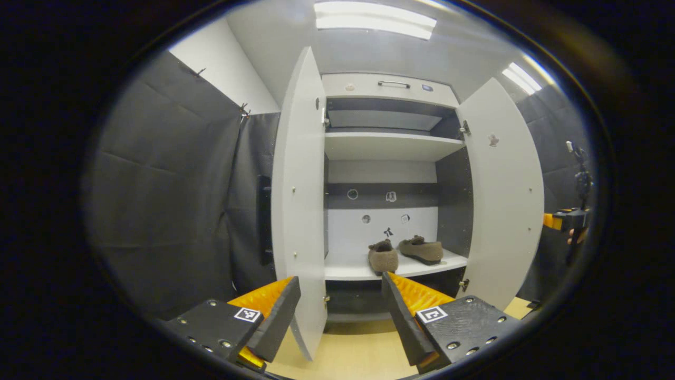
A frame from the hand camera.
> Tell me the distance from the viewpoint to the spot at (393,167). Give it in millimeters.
The z-distance from the camera to the spot at (393,167) is 685mm.
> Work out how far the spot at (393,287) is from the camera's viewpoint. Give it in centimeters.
From where the picture was taken, the spot at (393,287) is about 11.4cm away.
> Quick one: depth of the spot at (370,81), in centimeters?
The spot at (370,81) appears at a camera distance of 47.6cm.
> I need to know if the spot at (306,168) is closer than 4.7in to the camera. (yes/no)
no
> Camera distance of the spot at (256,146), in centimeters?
Relative to the camera, the spot at (256,146) sits at a depth of 109.2cm.
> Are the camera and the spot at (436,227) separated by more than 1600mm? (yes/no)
no
